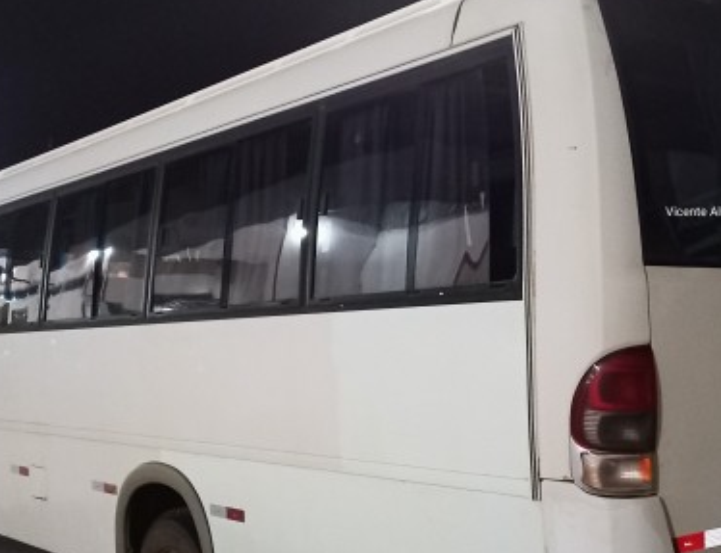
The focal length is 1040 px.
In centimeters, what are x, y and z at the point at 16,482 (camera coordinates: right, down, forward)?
(-222, 134, 682)

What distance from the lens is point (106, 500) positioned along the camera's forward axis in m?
5.75

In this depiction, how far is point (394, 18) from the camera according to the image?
4.21 metres

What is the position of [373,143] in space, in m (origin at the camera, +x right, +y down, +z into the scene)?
(0.05, -0.53, 4.19)

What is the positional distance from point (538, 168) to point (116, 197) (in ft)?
10.6

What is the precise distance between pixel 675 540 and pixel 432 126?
1734 millimetres

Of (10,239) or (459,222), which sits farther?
(10,239)

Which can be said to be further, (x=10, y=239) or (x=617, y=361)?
(x=10, y=239)

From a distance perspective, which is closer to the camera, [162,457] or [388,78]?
[388,78]

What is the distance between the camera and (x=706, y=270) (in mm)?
3411

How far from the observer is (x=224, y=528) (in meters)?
4.81

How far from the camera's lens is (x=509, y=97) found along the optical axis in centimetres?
358

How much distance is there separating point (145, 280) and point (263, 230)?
110cm

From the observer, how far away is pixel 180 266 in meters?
5.36

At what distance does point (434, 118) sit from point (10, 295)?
4211mm

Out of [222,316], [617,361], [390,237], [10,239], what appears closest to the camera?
[617,361]

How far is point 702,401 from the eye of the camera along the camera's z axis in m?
3.36

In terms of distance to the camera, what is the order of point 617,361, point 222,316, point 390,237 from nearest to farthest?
point 617,361 → point 390,237 → point 222,316

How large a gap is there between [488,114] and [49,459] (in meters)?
3.98

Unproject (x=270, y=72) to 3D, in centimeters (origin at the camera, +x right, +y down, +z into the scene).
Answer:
(-41, -94, 488)

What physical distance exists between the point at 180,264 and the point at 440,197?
1.93 m

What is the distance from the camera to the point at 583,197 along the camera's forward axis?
10.8 ft

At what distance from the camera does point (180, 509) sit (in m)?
5.30
